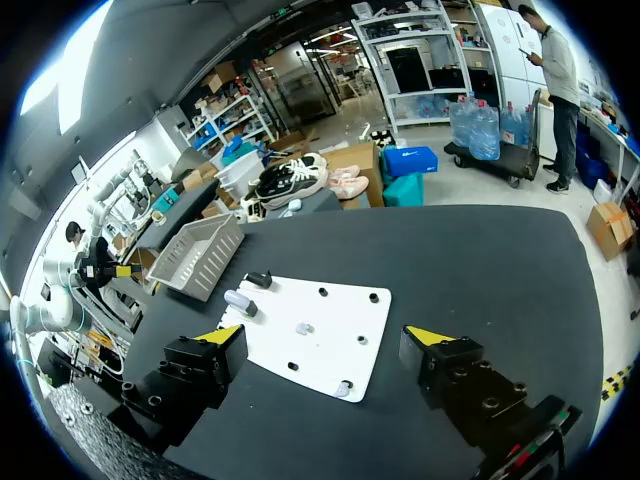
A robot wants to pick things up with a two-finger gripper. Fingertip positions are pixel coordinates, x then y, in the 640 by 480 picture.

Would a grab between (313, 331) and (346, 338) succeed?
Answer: No

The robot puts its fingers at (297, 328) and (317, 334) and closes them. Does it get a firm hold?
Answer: Yes

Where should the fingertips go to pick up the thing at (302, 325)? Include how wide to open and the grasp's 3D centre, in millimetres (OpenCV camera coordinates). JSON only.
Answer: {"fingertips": [[292, 328], [322, 334]], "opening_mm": 51, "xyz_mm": [-25, 113, 281]}

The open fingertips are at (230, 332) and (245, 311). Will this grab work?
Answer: No

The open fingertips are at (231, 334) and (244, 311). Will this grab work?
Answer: No

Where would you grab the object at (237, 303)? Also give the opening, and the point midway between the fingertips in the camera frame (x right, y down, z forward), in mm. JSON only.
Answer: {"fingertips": [[238, 317], [250, 295]], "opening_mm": 46, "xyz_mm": [-138, 96, 338]}

